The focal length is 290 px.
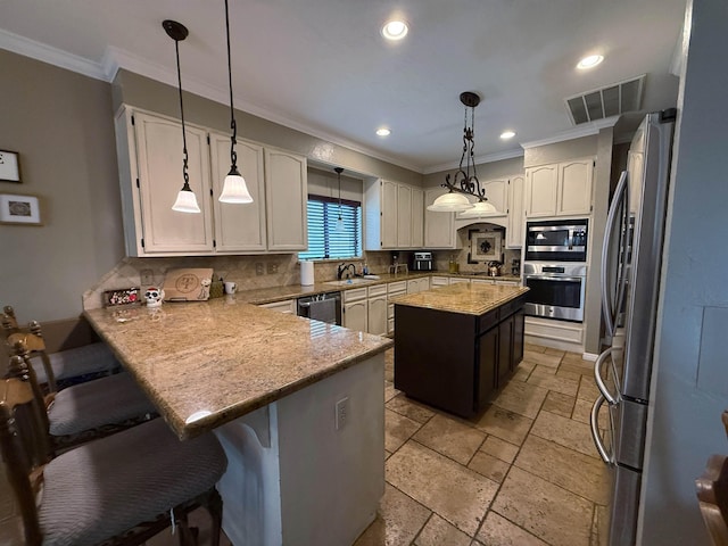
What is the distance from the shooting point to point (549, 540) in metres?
1.35

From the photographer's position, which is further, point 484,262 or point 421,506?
point 484,262

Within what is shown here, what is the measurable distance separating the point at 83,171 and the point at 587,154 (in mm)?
5048

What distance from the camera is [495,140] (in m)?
3.83

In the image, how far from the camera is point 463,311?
215cm

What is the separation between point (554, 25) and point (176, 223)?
121 inches

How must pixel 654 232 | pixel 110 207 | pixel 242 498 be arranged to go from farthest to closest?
pixel 110 207 > pixel 242 498 > pixel 654 232

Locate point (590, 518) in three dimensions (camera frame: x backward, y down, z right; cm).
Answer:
(-146, 124, 115)

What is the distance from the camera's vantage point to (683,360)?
3.01 ft

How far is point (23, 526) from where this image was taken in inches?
28.7

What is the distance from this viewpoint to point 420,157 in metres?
4.58

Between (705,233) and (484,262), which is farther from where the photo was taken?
(484,262)

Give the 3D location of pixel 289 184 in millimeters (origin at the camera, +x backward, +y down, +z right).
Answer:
(-3205, -983, -831)

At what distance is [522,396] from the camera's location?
264 centimetres

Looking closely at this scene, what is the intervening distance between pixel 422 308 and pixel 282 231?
5.82 feet

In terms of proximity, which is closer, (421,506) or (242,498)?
(242,498)

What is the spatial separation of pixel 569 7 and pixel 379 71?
4.09 feet

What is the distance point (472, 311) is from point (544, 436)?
3.41 feet

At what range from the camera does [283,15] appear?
1.73 metres

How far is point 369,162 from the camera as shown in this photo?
4.22 m

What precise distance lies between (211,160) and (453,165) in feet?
12.3

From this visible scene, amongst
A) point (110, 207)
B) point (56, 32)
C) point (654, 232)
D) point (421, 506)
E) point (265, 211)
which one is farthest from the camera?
point (265, 211)

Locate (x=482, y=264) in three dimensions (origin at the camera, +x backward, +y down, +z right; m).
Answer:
(-4.91, -0.15, 2.03)
